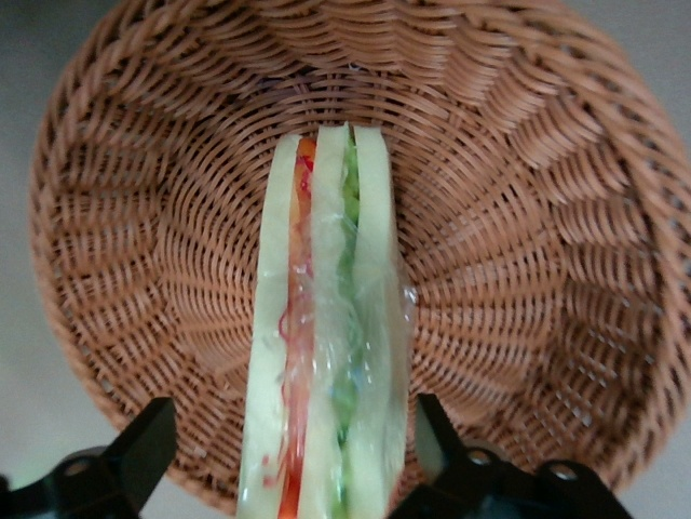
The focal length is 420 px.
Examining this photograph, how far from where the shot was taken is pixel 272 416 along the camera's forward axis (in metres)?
0.137

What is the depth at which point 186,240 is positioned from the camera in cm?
22.7

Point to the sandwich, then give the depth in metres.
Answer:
(324,358), 0.137 metres

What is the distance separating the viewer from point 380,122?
188mm

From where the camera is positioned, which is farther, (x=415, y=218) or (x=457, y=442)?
(x=415, y=218)

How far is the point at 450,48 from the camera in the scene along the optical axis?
151 millimetres

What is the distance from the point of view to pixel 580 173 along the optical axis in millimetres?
160

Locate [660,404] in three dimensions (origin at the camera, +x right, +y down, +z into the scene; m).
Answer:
(0.125, 0.056, 0.168)

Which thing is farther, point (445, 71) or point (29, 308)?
point (29, 308)

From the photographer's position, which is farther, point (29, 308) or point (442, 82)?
point (29, 308)

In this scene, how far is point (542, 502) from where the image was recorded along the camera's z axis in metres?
0.096

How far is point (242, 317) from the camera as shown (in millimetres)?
240

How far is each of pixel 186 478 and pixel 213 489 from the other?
0.017 m

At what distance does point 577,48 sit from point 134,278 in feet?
0.746

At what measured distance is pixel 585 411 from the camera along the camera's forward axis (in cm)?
19.3

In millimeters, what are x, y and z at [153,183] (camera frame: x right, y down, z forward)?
(-101, -42, 215)

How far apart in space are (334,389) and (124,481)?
2.47 inches

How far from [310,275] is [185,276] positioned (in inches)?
4.70
